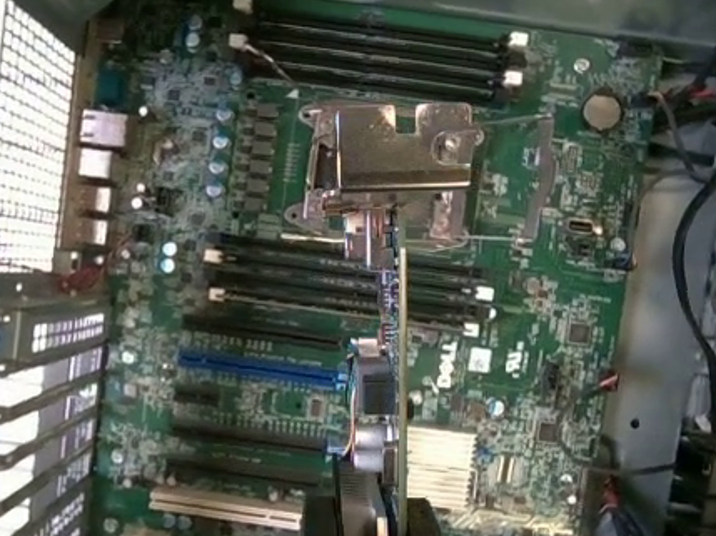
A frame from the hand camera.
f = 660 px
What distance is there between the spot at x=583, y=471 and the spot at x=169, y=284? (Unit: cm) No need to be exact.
About 26 centimeters.
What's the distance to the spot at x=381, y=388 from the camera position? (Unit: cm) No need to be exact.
About 14 centimeters.
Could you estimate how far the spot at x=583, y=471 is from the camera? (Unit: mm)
About 369 millimeters.
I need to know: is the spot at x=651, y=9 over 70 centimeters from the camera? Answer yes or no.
No.
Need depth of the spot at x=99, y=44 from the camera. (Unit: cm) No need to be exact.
About 35 centimeters.
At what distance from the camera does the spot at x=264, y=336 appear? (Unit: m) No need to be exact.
About 0.36 meters.
